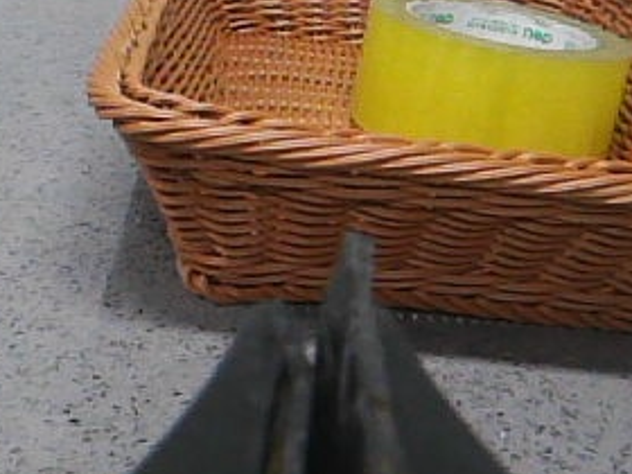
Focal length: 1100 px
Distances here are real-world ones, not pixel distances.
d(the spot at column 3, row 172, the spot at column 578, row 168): 0.22 meters.
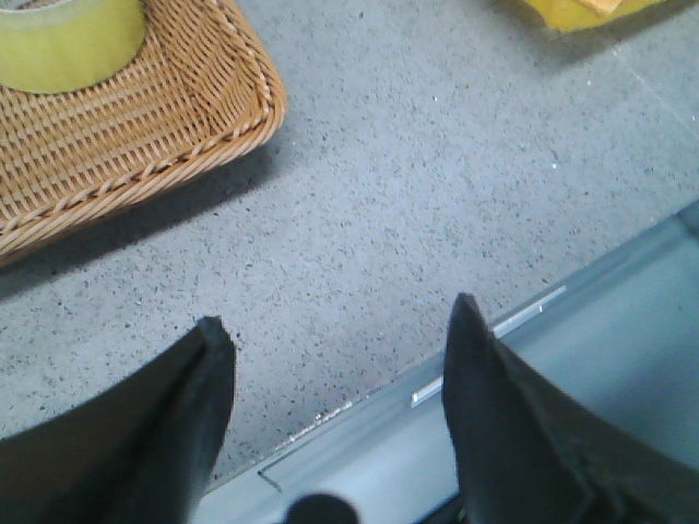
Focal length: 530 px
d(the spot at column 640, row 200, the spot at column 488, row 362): 0.31 meters.
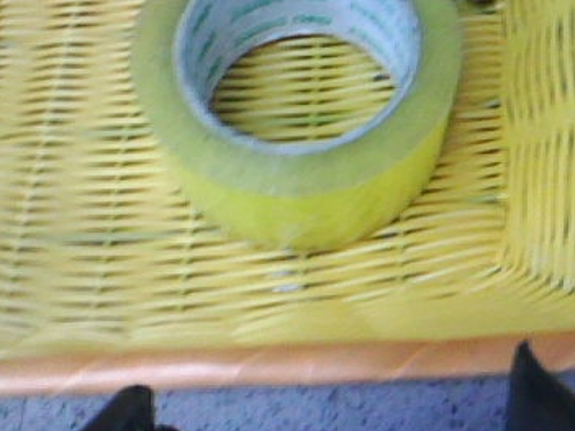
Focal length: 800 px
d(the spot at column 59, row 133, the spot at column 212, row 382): 0.14 meters.
